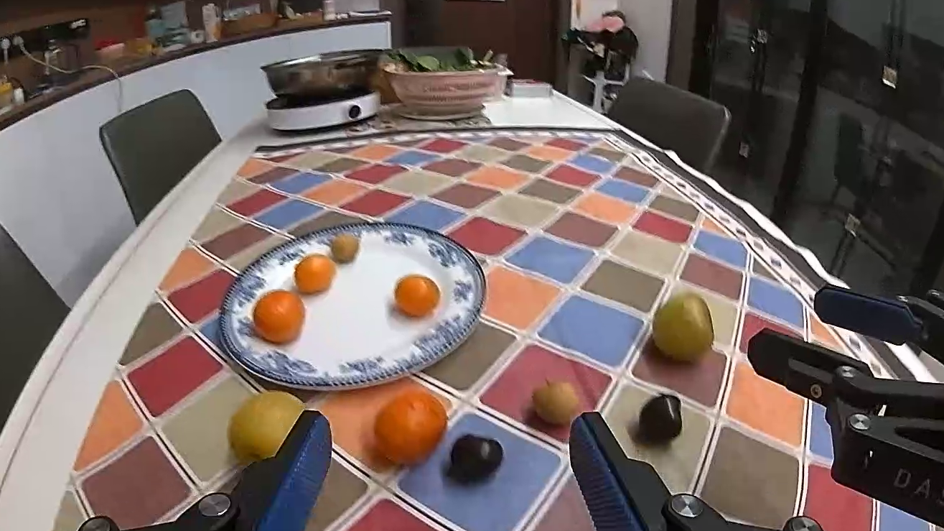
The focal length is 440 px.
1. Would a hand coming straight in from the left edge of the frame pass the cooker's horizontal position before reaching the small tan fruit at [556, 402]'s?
yes
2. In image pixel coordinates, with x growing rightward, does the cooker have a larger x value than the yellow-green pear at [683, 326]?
no
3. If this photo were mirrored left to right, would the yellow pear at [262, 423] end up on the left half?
no
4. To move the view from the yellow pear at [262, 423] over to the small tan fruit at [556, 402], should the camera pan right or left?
right
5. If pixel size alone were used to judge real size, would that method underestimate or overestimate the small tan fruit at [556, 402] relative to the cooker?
overestimate
